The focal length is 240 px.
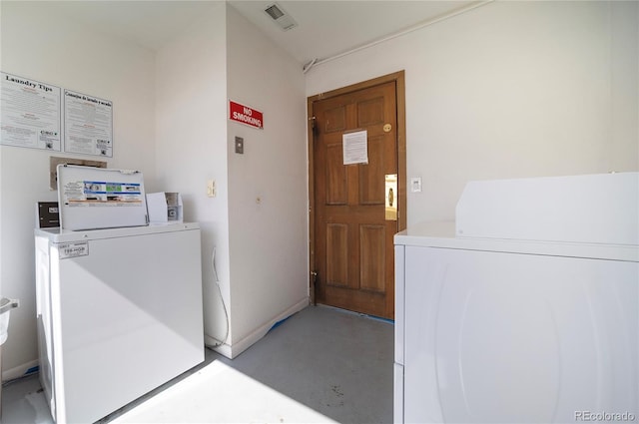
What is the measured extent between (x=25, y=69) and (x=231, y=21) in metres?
1.31

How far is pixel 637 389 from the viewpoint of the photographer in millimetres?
577

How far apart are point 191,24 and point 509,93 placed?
2.37 m

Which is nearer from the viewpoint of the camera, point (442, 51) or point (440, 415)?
point (440, 415)

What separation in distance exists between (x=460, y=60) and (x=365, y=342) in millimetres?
2263

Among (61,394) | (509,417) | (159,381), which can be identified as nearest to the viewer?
(509,417)

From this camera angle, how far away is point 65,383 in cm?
110

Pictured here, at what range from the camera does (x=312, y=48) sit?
87.7 inches

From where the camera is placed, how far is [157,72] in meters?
2.15

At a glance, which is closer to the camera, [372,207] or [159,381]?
[159,381]

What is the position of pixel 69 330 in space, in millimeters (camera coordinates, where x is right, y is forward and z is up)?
(-1139, 1114, -541)

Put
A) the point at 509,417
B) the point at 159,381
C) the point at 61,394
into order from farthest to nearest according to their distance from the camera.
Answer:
the point at 159,381 → the point at 61,394 → the point at 509,417

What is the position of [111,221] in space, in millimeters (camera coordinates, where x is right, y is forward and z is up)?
(-1209, 1421, -58)

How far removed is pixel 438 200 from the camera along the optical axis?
193cm

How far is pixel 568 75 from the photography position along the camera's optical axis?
1.54 m

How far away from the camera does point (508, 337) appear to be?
0.70 meters

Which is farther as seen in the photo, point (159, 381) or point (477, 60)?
point (477, 60)

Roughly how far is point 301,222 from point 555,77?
7.14 feet

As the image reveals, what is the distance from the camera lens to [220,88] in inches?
67.4

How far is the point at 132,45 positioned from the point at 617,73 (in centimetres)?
340

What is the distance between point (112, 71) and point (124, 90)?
0.14m

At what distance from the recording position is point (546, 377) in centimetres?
66

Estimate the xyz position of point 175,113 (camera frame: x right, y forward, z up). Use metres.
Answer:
(-1.18, 2.01, 0.81)
